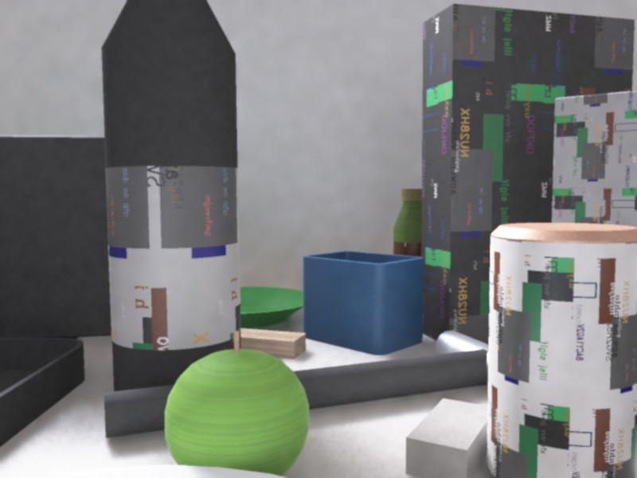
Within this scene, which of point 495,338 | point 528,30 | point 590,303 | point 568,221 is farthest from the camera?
point 528,30

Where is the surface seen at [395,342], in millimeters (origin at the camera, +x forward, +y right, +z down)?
(506, 66, 90)

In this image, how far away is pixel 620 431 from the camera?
248 mm

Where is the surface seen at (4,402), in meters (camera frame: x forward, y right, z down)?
(0.326, -0.175, 0.091)

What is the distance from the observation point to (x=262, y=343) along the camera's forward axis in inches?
19.45

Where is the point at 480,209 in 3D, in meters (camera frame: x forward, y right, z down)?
(0.515, 0.142, -0.026)

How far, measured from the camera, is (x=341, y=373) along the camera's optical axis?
373mm

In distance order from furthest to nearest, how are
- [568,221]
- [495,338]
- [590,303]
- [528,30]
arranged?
[528,30] → [568,221] → [495,338] → [590,303]

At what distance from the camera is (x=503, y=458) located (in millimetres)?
267

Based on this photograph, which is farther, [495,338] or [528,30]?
[528,30]

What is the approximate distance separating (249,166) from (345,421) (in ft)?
1.934

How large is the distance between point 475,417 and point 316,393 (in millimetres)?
99

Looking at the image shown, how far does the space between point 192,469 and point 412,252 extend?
0.412 metres

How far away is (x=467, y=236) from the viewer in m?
0.513

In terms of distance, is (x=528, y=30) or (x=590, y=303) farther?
(x=528, y=30)

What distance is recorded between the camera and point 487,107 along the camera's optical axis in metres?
0.509

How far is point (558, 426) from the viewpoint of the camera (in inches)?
9.76

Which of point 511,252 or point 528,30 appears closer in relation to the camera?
point 511,252

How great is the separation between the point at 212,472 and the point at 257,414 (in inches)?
1.13

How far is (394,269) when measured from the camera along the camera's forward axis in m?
0.499

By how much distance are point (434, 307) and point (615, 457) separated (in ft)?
0.973

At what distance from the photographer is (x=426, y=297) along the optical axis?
558 mm

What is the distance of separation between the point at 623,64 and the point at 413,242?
0.258 metres
